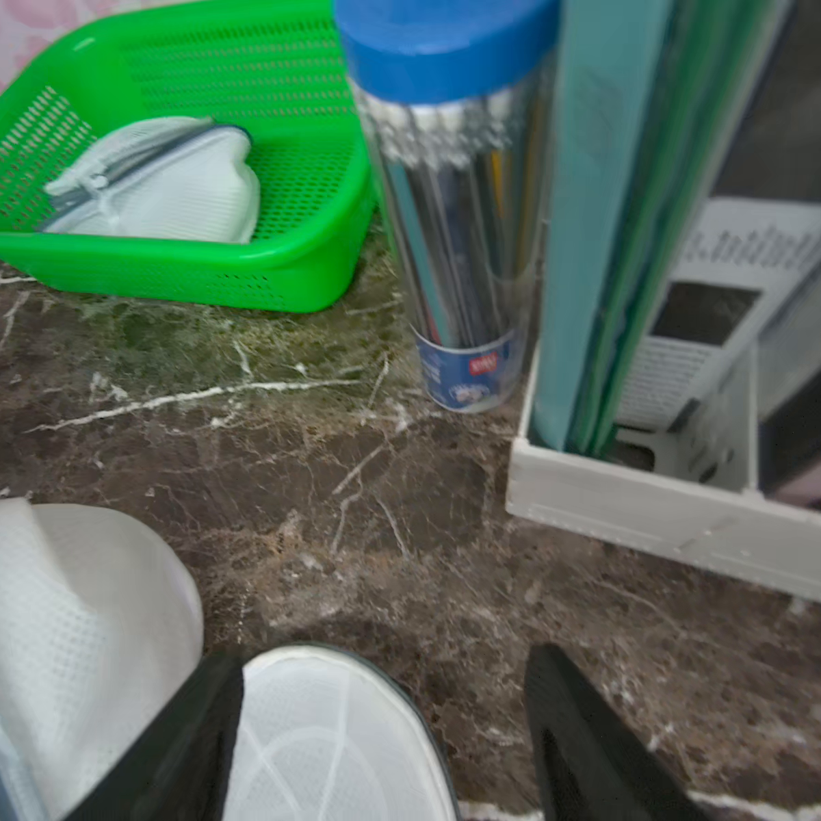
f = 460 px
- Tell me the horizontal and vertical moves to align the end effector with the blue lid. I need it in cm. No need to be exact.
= right: 1, then up: 11
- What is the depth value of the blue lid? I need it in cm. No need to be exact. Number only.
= 12
